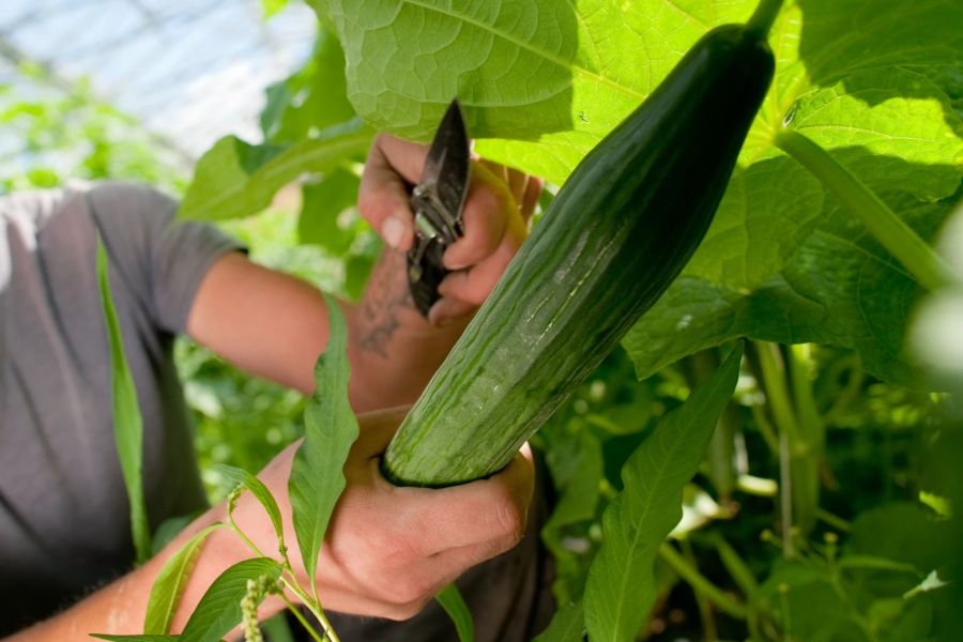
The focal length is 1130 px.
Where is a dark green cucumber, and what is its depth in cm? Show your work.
Position in the image: (589, 265)
Edges: (418, 484), (762, 34)
Size in pixels = √((762 - 418)² + (484 - 34)²) = 566 px
Physical size ≈ 24.0 cm
Distance from the camera = focal length · physical size / size in pixels = 1130 · 24.0 / 566 = 47.9 cm
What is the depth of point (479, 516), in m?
0.549
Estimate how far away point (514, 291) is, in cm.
50.0
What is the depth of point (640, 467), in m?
0.540
